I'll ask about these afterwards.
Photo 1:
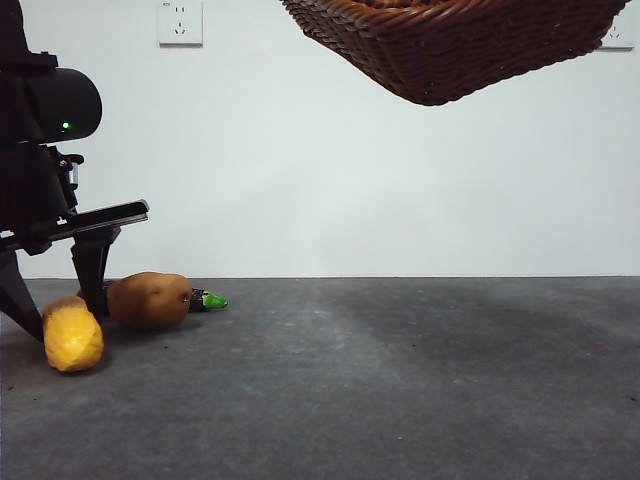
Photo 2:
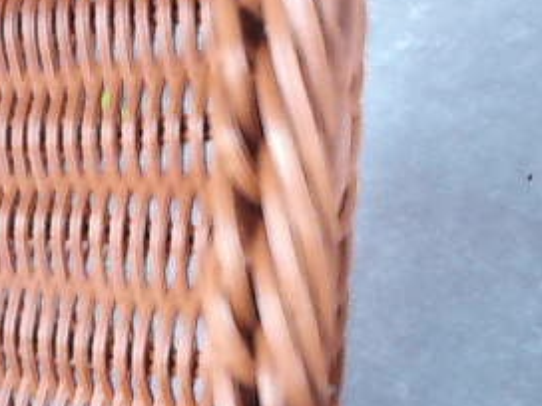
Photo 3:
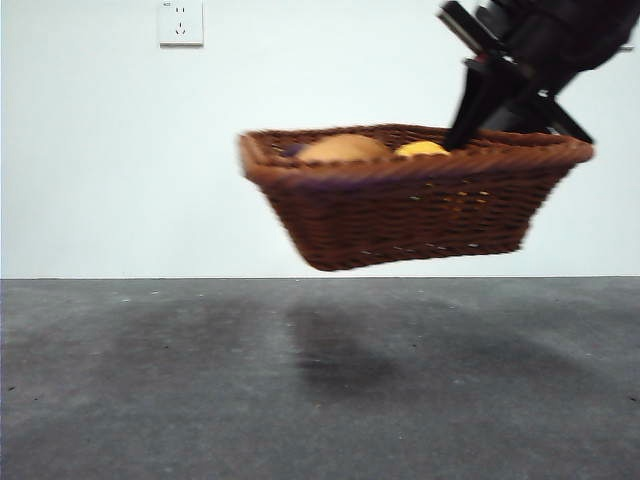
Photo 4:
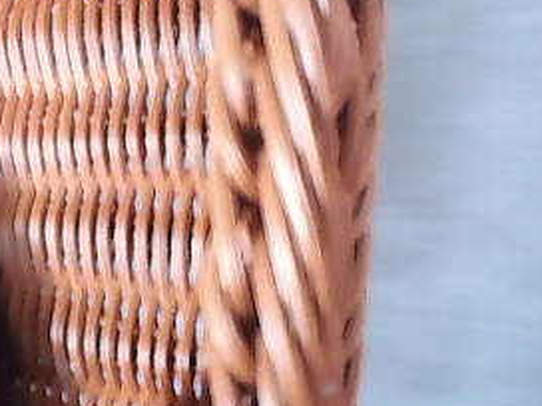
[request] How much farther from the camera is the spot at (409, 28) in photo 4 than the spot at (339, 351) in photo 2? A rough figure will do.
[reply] 21 cm.
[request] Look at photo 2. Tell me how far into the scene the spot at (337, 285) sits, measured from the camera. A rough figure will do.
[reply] About 11 cm.
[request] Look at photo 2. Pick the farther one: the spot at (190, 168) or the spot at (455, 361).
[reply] The spot at (455, 361).
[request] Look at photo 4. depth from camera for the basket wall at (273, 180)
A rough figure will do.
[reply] About 10 cm.
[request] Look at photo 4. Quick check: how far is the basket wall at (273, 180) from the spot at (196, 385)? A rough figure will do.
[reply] About 9 cm.
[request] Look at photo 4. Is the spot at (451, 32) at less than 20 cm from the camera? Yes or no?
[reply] No.
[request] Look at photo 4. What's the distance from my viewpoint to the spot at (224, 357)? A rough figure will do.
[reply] About 10 cm.
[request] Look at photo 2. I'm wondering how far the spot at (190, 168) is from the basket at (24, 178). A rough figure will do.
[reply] About 5 cm.
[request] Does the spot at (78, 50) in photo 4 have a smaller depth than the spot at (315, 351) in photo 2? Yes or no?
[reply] No.
